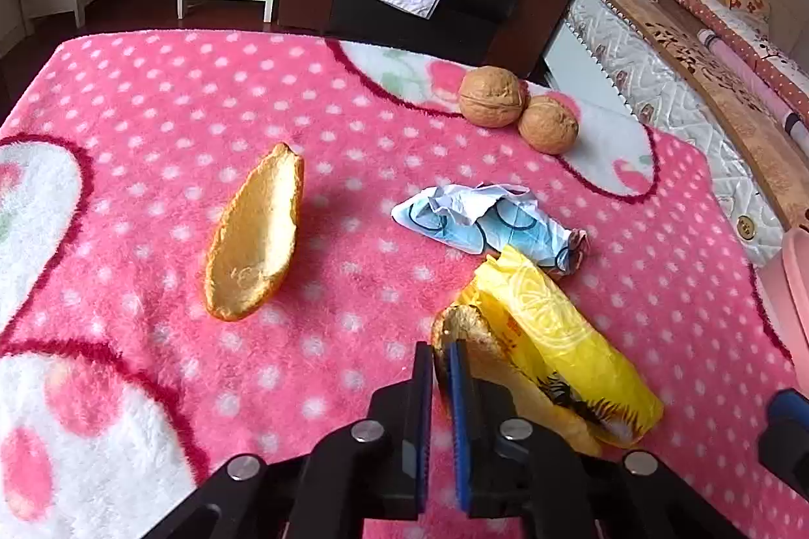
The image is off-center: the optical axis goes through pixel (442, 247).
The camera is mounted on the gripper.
(1) how far is the yellow wrapper from the camera along each axis (x forward, y right, z down)? give three numbers in centimetres.
Solution: (13.6, 3.5, 2.7)
